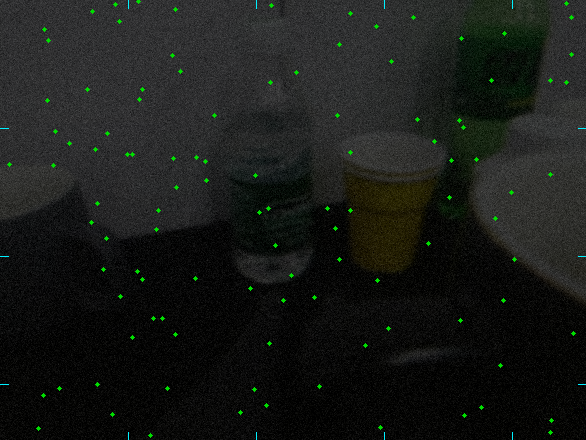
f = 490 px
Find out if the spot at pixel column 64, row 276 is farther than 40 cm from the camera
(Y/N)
N
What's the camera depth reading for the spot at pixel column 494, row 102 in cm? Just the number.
35.7
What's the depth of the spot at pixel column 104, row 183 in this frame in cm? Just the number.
36.4
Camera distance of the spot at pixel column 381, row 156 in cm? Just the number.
36.2
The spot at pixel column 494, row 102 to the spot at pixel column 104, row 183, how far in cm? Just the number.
29.3
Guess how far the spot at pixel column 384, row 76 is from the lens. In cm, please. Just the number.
40.7
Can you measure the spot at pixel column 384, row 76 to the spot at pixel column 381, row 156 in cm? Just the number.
8.7
